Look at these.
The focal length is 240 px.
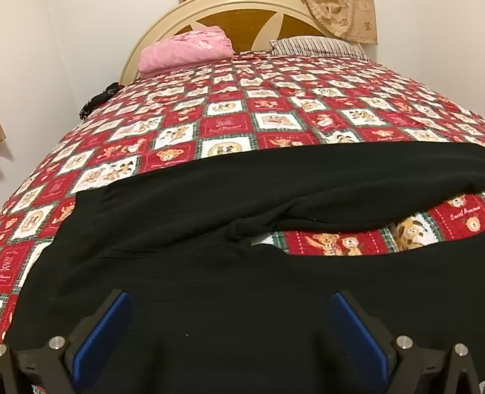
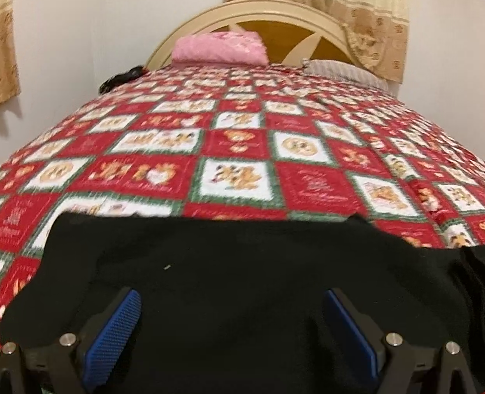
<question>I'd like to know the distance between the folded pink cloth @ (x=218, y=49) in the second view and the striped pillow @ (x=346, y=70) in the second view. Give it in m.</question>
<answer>roughly 0.822 m</answer>
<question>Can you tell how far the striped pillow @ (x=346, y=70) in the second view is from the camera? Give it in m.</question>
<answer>Around 1.312 m.</answer>
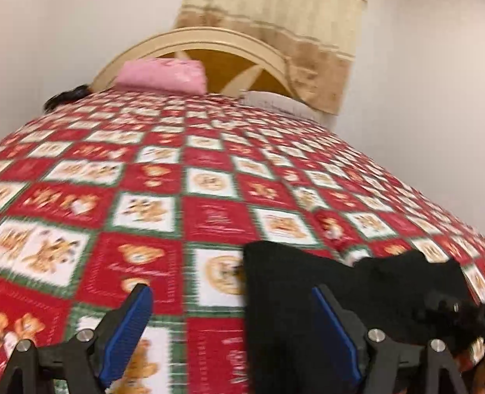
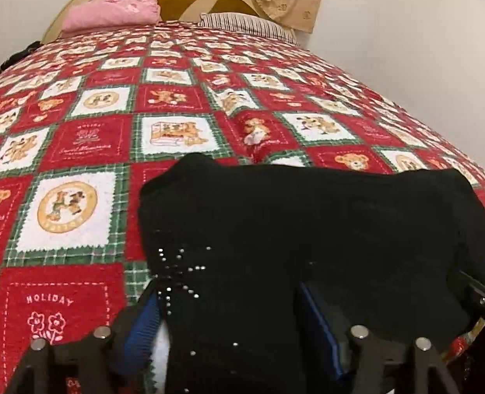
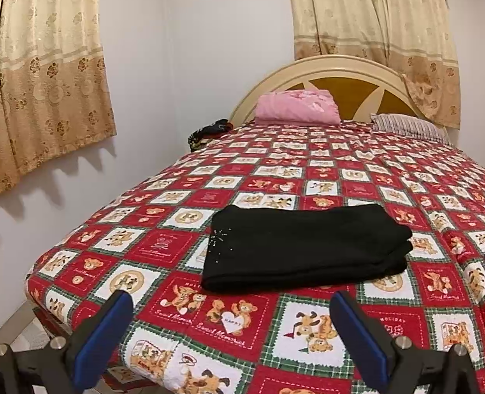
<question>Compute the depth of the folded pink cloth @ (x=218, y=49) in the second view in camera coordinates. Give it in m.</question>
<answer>Roughly 1.200 m from the viewpoint.</answer>
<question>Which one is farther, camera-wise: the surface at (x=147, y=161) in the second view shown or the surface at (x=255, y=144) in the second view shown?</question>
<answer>The surface at (x=255, y=144) in the second view shown, by depth.</answer>
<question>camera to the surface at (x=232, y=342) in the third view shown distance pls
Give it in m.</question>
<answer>Depth: 0.158 m.</answer>
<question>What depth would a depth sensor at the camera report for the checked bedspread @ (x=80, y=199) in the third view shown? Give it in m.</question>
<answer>Close to 0.264 m.</answer>
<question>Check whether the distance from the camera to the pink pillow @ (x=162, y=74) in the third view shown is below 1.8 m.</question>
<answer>yep</answer>
